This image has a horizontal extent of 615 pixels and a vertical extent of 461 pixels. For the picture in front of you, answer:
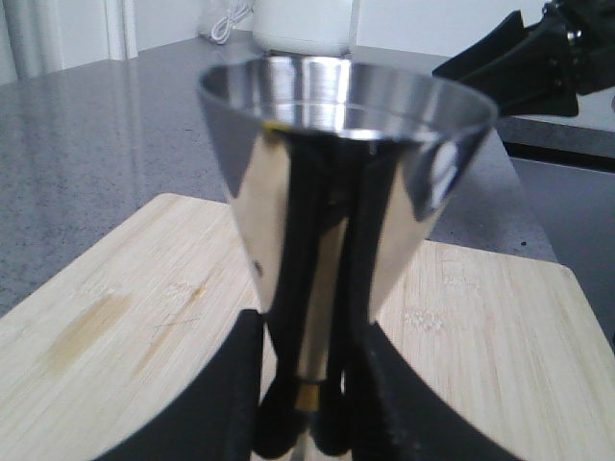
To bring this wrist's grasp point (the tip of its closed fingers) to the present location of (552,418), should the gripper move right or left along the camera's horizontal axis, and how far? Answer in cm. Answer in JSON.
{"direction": "right", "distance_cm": 9.8}

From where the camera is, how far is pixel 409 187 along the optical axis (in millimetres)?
65

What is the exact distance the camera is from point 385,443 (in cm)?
6.6

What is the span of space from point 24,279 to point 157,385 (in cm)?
13.0

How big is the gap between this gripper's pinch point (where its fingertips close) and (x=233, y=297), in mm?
132

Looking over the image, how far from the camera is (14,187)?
365mm

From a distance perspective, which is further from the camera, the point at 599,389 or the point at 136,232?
the point at 136,232

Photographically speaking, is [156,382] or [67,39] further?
[67,39]

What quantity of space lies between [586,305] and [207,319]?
205 mm

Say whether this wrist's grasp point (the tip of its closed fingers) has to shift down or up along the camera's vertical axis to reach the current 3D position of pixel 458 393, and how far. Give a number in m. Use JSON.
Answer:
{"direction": "down", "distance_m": 0.043}

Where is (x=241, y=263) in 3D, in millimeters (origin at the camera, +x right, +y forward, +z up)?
(-38, 270, -30)

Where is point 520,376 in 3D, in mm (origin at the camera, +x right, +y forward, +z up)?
(94, 211, -73)

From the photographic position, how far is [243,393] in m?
0.076

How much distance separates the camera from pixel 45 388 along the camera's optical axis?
183 millimetres

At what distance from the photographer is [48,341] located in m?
0.205

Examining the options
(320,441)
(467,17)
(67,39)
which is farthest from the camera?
(467,17)

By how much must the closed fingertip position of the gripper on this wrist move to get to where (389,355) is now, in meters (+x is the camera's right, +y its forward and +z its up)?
(0.015, -0.029, 0.007)

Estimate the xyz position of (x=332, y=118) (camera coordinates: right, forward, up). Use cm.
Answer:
(0.6, 11.2, 2.2)

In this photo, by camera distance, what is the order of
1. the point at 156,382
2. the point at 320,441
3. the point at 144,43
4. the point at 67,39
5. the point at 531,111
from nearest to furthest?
the point at 320,441, the point at 156,382, the point at 531,111, the point at 67,39, the point at 144,43

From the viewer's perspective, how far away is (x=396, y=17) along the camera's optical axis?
1.204m

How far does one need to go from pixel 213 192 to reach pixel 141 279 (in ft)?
0.490

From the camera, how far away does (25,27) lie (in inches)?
25.04

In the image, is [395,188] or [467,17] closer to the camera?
[395,188]

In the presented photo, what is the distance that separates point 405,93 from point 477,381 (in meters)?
0.150

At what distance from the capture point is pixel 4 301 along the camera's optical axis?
250 mm

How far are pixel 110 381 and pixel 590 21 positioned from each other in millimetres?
290

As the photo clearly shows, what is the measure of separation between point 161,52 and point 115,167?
0.554 m
